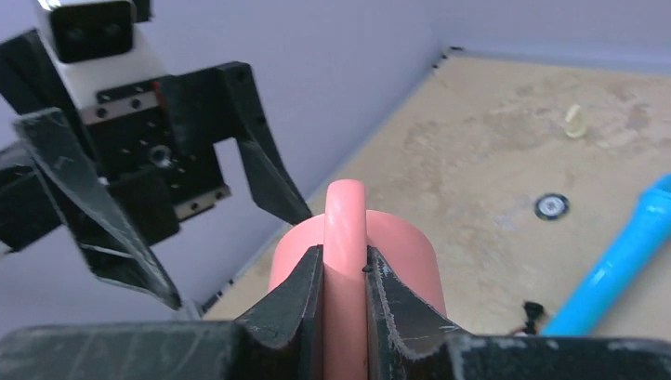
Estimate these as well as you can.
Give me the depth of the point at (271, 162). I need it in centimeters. 26.4 cm
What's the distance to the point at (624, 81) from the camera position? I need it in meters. 0.539 m
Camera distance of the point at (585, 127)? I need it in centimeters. 52.5 cm
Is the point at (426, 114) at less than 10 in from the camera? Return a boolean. False
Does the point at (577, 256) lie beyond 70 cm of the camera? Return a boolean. False
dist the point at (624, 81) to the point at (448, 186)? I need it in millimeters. 276 mm
